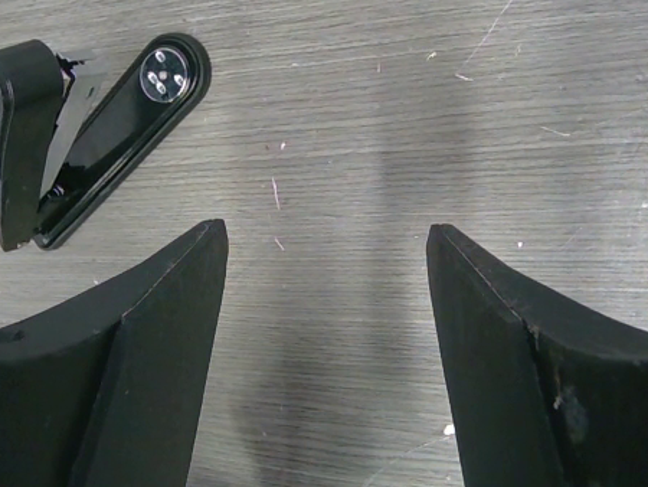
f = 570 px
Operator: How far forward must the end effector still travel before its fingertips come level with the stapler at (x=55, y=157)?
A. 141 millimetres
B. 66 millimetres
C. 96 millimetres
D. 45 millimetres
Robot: C
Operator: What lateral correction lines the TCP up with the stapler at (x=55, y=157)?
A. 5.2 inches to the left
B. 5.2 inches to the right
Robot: A
